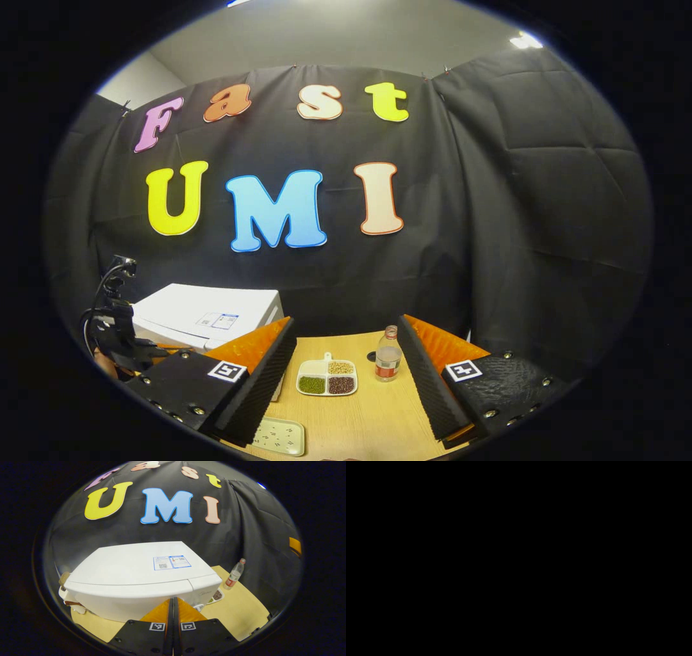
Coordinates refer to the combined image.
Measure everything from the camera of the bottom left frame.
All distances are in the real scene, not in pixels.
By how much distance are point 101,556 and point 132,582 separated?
21.4cm

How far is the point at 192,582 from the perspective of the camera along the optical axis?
16.0cm

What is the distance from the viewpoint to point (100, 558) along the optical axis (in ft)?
0.711

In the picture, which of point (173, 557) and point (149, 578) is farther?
point (173, 557)

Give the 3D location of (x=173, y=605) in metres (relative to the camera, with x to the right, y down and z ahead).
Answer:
(0.002, 0.079, 0.116)

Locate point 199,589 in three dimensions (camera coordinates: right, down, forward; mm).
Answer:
(51, 63, 151)

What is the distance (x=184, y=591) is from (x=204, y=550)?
0.620 m

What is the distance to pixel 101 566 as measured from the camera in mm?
180

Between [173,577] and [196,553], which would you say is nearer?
[173,577]

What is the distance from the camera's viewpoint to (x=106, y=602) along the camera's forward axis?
0.392 feet

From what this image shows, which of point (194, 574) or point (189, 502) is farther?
point (189, 502)

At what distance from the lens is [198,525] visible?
1.927 ft

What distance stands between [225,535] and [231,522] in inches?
7.31

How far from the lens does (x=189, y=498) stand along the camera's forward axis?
18.15 inches

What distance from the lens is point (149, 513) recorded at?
1.456 ft

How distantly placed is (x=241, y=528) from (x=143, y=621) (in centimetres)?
101.8

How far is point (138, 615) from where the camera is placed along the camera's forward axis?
0.528ft
